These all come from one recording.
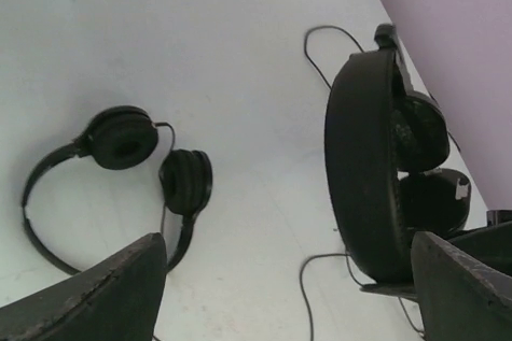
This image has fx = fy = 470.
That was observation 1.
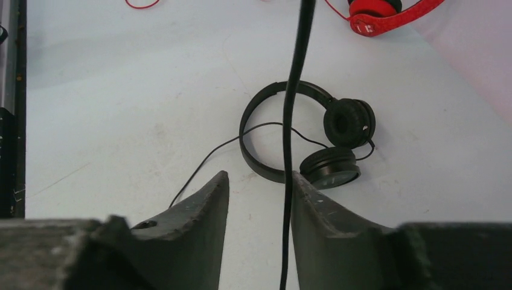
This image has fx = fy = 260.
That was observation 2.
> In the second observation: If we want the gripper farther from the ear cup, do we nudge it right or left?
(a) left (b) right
(a)
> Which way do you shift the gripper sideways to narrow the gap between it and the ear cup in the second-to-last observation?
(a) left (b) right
(b)
